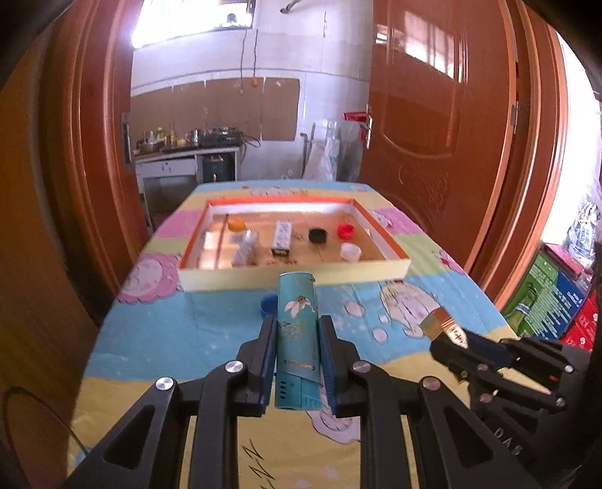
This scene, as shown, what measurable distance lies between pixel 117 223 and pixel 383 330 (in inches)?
14.79

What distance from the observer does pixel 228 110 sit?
172.9 centimetres

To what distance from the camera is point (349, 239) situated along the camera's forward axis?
37.5cm

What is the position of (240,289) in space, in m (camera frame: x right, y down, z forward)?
(-0.068, 0.031, 0.262)

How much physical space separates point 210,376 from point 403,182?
0.961 m

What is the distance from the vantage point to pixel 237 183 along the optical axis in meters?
0.620

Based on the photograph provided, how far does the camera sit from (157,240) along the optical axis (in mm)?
337

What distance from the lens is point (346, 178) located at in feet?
5.761

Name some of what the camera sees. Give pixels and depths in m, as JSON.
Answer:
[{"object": "kitchen counter", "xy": [188, 151], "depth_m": 1.448}, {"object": "white box", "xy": [282, 234], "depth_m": 0.345}, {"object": "orange cap", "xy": [236, 224], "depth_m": 0.371}, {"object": "orange-rimmed tray", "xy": [351, 272], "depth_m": 0.278}]

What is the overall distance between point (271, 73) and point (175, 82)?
0.917 m

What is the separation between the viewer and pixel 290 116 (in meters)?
1.876

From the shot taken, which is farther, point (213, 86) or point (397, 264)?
point (213, 86)

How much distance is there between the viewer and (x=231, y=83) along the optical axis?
1.576 m

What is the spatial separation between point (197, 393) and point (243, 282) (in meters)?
0.194

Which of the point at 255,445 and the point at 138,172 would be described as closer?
the point at 255,445

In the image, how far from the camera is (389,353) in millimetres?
202

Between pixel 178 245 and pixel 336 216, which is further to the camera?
pixel 336 216

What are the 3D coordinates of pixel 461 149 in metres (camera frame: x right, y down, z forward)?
(0.489, -0.340, 0.505)
